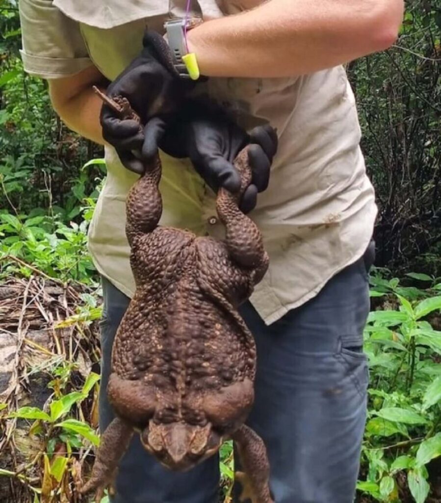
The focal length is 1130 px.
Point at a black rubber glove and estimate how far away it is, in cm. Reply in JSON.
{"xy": [144, 99], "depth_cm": 147.2}
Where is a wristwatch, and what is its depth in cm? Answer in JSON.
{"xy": [181, 47], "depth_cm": 145.5}
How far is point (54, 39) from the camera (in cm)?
169.5
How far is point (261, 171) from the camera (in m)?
1.446
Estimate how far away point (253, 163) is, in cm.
144.3
